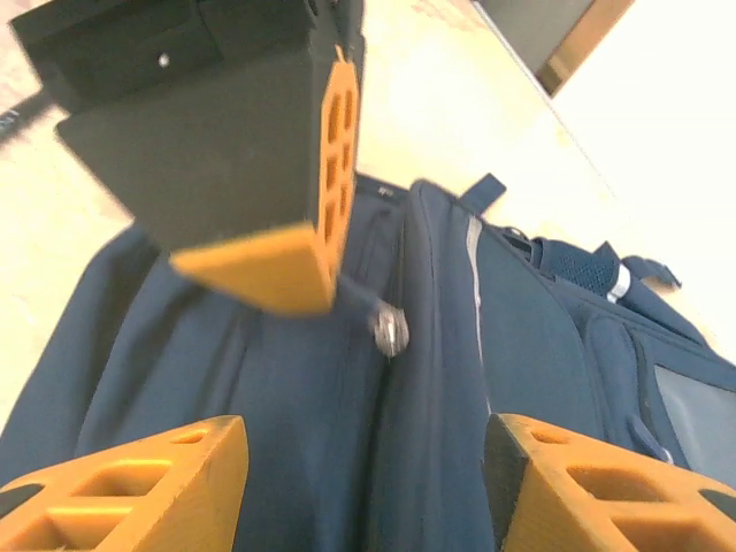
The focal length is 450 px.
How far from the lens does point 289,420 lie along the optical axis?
171mm

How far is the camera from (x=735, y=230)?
51.2 cm

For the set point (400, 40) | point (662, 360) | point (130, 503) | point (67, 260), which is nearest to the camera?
point (130, 503)

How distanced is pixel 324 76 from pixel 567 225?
0.427 meters

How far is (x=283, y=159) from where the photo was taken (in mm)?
86

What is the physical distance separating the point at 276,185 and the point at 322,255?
0.022 meters

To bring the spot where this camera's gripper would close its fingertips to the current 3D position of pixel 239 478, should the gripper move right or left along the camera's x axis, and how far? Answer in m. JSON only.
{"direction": "left", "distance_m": 0.026}

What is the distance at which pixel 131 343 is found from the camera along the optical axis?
0.179 metres

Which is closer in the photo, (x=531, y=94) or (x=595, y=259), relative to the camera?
(x=595, y=259)

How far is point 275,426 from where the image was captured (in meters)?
0.170

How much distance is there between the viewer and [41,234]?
0.805 ft

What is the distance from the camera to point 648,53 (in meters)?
0.579

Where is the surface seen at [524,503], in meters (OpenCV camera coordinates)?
(0.026, 0.038, 0.074)

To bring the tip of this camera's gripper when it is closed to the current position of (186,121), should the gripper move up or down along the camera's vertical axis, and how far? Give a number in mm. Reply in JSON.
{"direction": "up", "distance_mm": 63}

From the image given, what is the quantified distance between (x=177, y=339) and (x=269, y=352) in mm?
39

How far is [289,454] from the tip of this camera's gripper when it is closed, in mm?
84

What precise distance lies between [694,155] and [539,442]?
615mm

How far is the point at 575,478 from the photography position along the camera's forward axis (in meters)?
0.071

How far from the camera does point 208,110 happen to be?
0.277 ft

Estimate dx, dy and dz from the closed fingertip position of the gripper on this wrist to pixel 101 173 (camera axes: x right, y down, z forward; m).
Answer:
(-0.056, -0.055, 0.000)

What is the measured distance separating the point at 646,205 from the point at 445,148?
33.1cm

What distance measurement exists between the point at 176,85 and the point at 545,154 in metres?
0.510

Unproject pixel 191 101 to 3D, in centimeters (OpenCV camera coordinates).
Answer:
(-3.2, -3.2, 8.4)

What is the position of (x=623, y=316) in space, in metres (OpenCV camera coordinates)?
(0.228, 0.038, 0.397)

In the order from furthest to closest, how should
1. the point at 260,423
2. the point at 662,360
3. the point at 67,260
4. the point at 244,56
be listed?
1. the point at 662,360
2. the point at 67,260
3. the point at 260,423
4. the point at 244,56

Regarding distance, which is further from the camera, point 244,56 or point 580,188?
point 580,188
